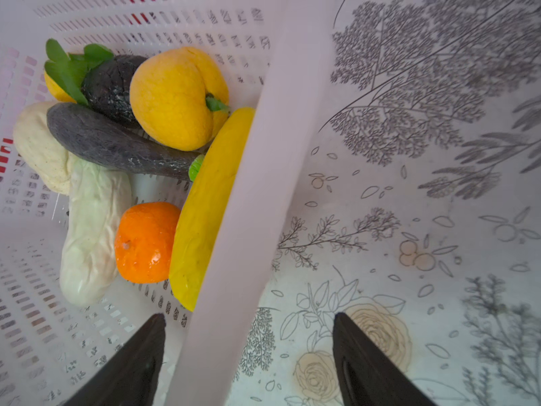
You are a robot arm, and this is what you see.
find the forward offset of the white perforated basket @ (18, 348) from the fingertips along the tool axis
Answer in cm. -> 4.1 centimetres
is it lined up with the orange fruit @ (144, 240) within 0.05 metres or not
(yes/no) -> No
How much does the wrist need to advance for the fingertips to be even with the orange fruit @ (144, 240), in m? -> 0.063 metres
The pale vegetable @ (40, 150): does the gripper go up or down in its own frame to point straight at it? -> Up
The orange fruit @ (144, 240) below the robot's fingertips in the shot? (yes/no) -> No
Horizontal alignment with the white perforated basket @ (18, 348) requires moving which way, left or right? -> Left
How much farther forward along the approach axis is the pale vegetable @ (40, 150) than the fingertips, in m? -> 0.132 metres
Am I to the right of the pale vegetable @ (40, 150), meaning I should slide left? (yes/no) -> Yes
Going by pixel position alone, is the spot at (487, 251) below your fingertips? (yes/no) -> No
